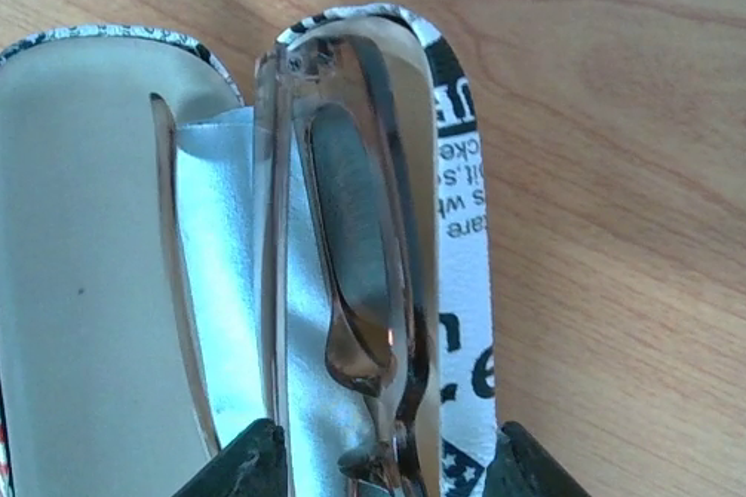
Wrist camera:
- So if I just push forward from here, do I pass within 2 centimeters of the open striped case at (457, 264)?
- Nope
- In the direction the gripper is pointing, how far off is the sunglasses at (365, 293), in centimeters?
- 2.4 centimeters along the approach axis.
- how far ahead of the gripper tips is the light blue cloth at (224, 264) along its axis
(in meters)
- Close to 0.036 meters.
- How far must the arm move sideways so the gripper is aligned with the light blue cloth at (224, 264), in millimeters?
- It's 35 millimeters to the left.
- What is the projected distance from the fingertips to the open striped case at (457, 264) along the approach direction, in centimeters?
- Around 1.0 centimeters forward.
